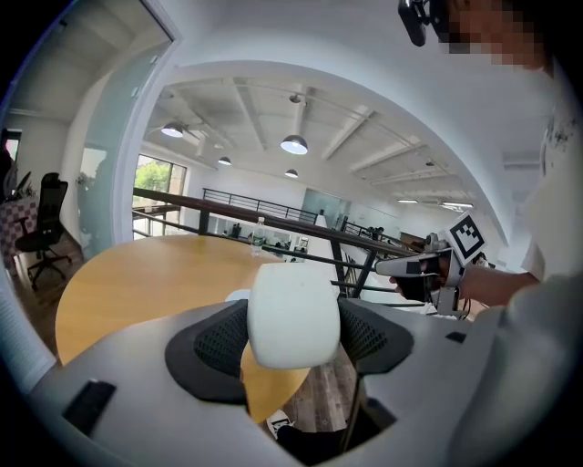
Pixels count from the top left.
sensor-to-white block at (293, 314) distance (feet): 0.2
the spot at pixel (307, 119) camera range (feet): 10.0
the spot at pixel (199, 281) z-depth (feet): 1.4
direct distance the spot at pixel (307, 119)–the white block at (293, 314) (feet): 14.4
